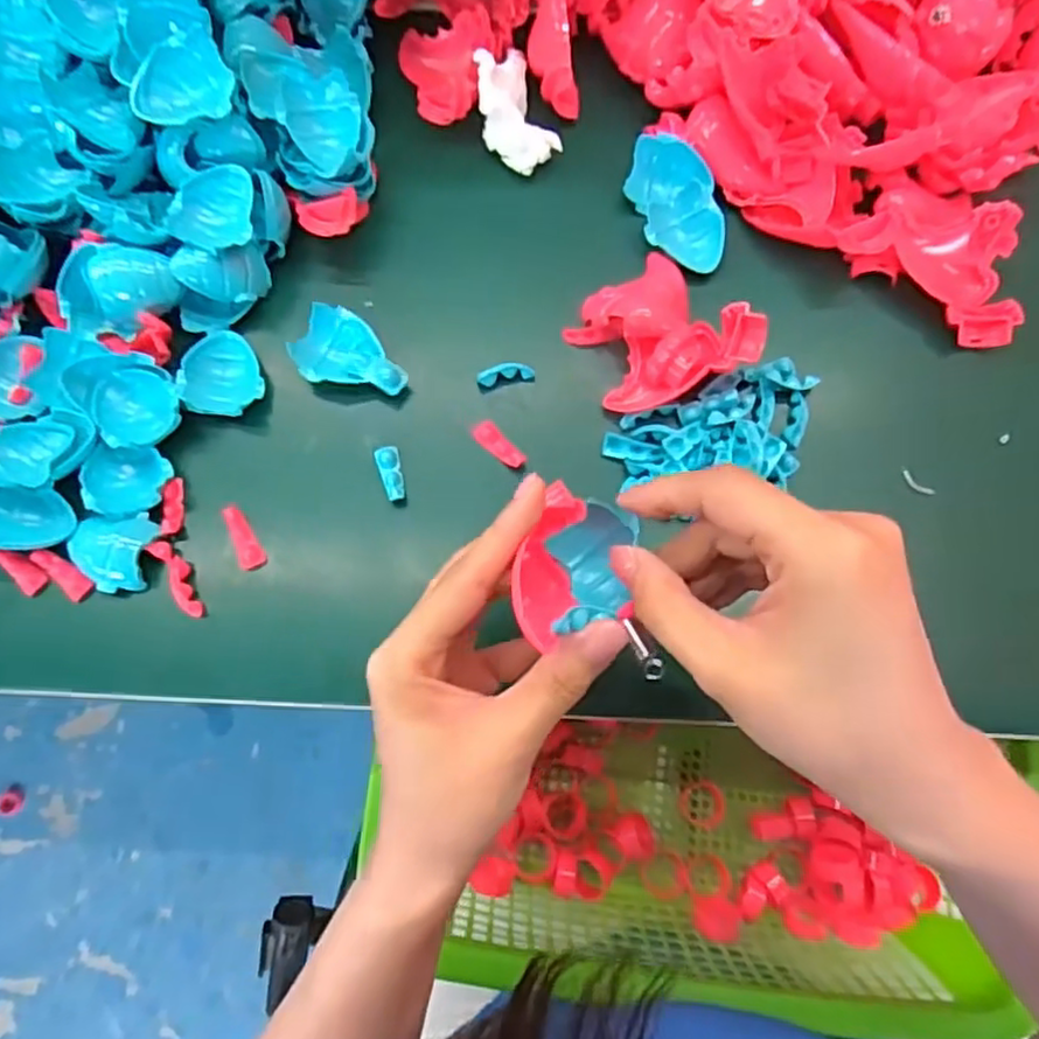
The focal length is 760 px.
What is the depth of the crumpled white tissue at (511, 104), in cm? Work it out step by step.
Endpoints: (477, 49), (532, 174)
Physical size: about 7.2 cm
Size in pixels = sqrt((532 - 477)^2 + (174 - 49)^2) = 137 px
Depth = focal length * physical size / size in pixels = 760 * 7.2 / 137 = 39.9 cm
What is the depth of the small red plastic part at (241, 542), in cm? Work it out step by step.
Endpoints: (234, 505), (256, 570)
Physical size: about 3.2 cm
Size in pixels = sqrt((256 - 234)^2 + (570 - 505)^2) = 69 px
Depth = focal length * physical size / size in pixels = 760 * 3.2 / 69 = 35.2 cm
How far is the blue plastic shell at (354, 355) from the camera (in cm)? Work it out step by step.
Endpoints: (289, 354), (407, 374)
Physical size: about 6.0 cm
Size in pixels = sqrt((407 - 289)^2 + (374 - 354)^2) = 120 px
Depth = focal length * physical size / size in pixels = 760 * 6.0 / 120 = 38.0 cm
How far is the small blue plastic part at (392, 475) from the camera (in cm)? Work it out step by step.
Endpoints: (384, 446), (398, 505)
Physical size: about 2.9 cm
Size in pixels = sqrt((398 - 384)^2 + (505 - 446)^2) = 61 px
Depth = focal length * physical size / size in pixels = 760 * 2.9 / 61 = 36.1 cm
